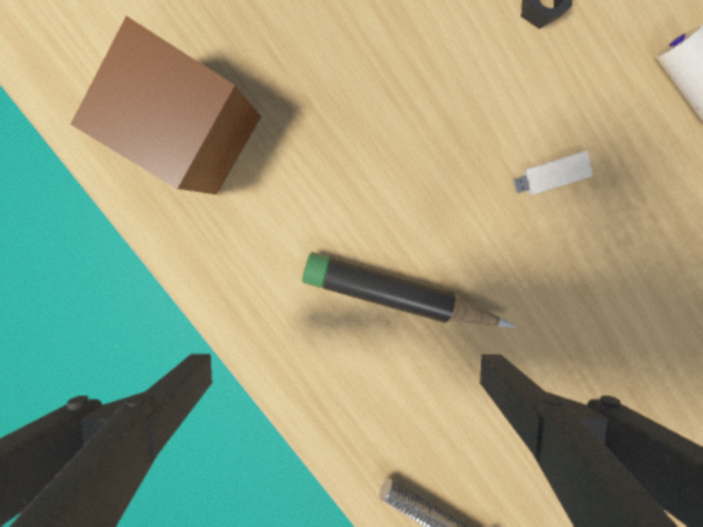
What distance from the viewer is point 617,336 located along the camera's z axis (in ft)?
0.663

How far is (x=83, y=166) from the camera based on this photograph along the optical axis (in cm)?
18.5

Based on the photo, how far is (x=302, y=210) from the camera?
190mm

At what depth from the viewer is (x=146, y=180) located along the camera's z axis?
186 mm

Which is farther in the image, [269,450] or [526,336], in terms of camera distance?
[269,450]

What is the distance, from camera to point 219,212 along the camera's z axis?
18.9 cm

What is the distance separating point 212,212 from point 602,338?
0.219 m

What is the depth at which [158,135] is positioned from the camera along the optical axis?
14.0 centimetres

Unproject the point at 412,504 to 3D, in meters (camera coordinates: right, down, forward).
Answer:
(0.033, 0.129, 0.199)

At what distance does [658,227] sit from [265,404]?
0.754 feet

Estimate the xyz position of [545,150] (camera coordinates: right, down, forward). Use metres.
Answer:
(0.099, -0.058, 0.188)

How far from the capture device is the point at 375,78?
0.597 ft

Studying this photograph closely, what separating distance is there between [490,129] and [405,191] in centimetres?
5.2

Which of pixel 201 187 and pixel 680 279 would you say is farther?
pixel 680 279

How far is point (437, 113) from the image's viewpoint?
18.5 cm

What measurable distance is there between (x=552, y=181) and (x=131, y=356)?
1.037 metres

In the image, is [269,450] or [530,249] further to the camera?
[269,450]
